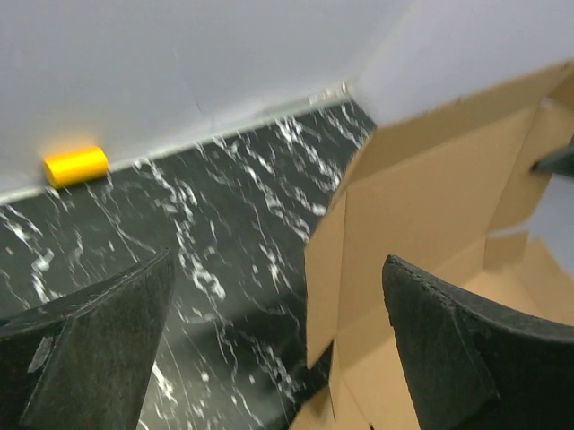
In the photo, is the cardboard near (433, 192) right or left of the yellow cylinder? Answer in JSON.
Answer: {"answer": "right"}
Considering only width, is the yellow cylinder too wide to pass between fingers opened to 6 cm? Answer in JSON.
Answer: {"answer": false}
